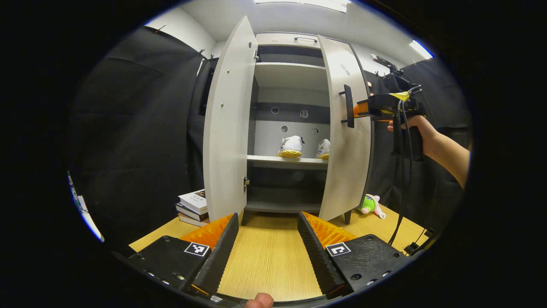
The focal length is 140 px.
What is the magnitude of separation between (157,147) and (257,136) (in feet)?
2.011

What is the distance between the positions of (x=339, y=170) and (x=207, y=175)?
309 mm

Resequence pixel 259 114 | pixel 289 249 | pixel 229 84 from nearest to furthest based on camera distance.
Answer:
1. pixel 229 84
2. pixel 289 249
3. pixel 259 114

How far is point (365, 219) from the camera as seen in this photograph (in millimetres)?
481

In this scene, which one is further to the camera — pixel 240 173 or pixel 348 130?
pixel 240 173

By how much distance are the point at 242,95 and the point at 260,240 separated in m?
0.564

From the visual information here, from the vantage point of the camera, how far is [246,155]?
1.648 ft

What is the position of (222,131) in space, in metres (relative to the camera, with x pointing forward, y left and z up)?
(0.290, 0.112, 0.062)

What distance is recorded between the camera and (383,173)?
84.5cm

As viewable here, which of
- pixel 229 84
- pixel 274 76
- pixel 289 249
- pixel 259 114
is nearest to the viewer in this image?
pixel 229 84

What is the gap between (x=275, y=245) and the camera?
0.372m

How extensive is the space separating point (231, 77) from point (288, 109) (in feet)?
1.519

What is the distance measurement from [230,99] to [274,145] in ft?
1.466

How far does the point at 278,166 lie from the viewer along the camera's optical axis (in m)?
0.714

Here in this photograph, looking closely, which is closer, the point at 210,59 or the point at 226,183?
the point at 226,183

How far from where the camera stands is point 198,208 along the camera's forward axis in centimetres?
45.0

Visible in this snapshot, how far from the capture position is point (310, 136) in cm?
71.8

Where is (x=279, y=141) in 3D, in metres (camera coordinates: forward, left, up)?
(0.722, -0.037, 0.088)

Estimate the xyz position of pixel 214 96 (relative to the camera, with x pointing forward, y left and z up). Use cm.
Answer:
(22.8, 11.3, 13.2)

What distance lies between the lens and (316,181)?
72.0 centimetres

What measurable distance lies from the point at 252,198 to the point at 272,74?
66.4 centimetres

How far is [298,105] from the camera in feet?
2.300

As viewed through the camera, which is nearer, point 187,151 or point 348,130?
point 348,130
